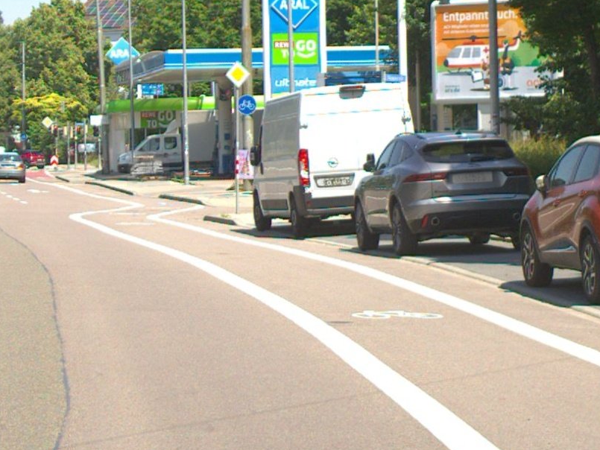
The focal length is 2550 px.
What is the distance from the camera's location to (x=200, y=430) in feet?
44.7

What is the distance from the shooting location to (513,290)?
89.7 ft

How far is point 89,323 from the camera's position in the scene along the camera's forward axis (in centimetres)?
2151

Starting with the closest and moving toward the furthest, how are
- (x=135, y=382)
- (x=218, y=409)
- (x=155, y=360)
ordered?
1. (x=218, y=409)
2. (x=135, y=382)
3. (x=155, y=360)

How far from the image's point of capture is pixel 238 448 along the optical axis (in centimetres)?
1282

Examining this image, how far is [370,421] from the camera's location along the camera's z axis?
1436 cm

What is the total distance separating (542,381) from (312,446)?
442 centimetres

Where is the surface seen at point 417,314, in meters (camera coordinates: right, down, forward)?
(1.07, 0.81, 23.35)

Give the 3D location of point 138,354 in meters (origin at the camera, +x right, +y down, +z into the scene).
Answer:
(-1.17, 0.93, 18.51)

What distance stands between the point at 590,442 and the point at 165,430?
2.24m

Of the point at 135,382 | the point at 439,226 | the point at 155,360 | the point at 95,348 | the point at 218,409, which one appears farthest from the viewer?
the point at 439,226

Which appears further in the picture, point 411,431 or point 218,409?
point 218,409

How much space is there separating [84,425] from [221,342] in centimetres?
618

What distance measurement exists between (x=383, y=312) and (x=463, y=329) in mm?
2019

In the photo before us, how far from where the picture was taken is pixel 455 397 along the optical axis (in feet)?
52.0

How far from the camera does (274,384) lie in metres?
16.5

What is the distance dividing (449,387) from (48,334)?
4.77m

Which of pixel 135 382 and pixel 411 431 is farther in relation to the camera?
pixel 135 382

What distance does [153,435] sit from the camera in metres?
13.3

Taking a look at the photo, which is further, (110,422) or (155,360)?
(155,360)

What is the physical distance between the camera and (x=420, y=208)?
3430 cm

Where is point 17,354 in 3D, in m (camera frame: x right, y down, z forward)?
(-2.05, 0.93, 18.48)

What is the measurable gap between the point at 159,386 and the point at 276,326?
18.7ft
